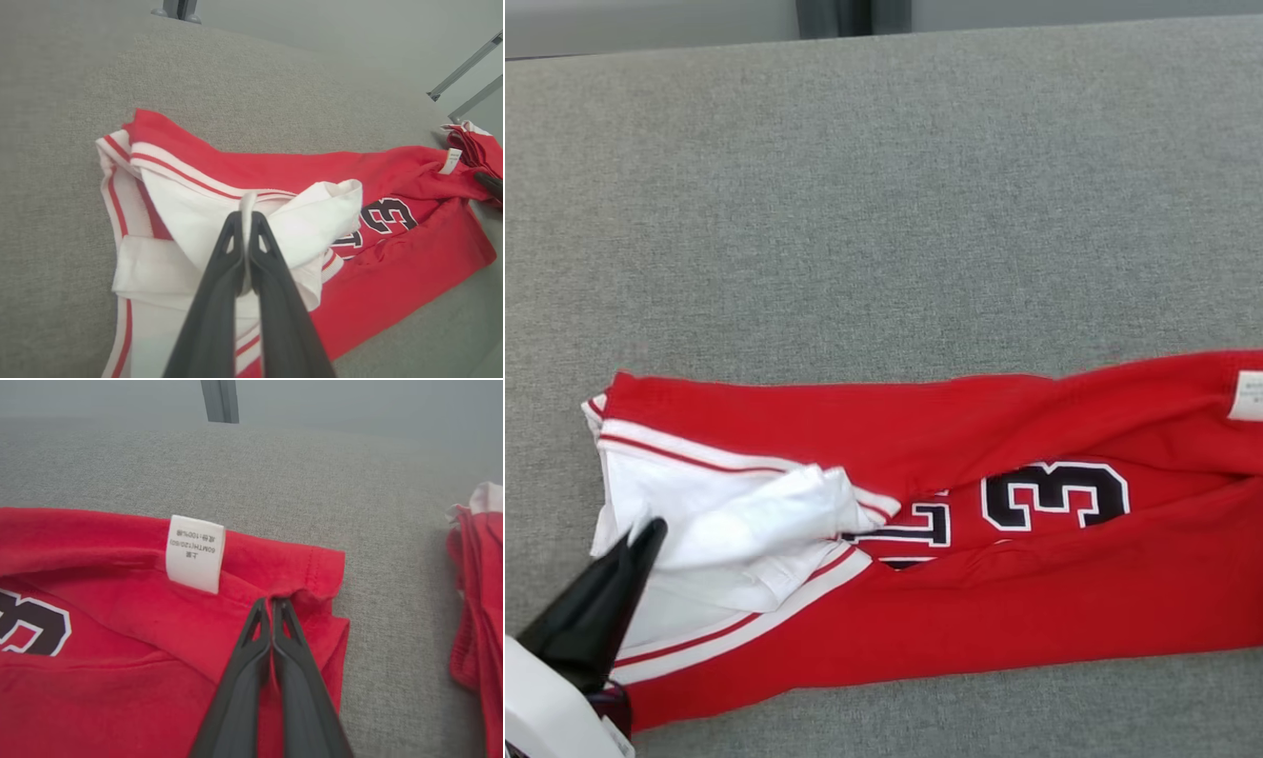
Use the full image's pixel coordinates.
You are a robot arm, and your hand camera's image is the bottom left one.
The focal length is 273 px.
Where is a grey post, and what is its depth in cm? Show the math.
Pixel: (217, 390)
Edges: (203, 392), (236, 389)
Size in the image = sqrt((236 - 203)^2 + (392 - 389)^2) = 33 px
Physical size ≈ 7.3 cm
Distance from the camera = focal length * physical size / size in the image = 273 * 7.3 / 33 = 60.4 cm
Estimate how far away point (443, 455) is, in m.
0.275
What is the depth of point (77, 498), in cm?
21.5
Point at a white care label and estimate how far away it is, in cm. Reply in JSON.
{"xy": [194, 553], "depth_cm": 11.7}
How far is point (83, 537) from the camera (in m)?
0.144
